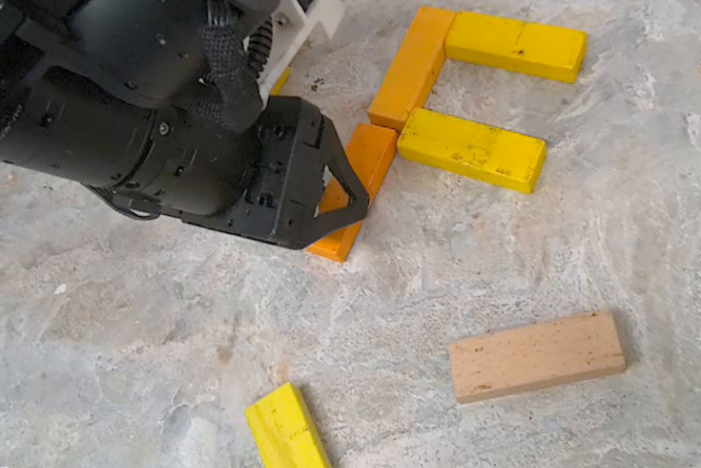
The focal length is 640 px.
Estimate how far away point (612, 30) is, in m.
0.43
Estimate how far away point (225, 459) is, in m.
0.36
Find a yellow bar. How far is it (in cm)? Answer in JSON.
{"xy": [504, 43], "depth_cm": 42.6}
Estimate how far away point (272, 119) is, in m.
0.33
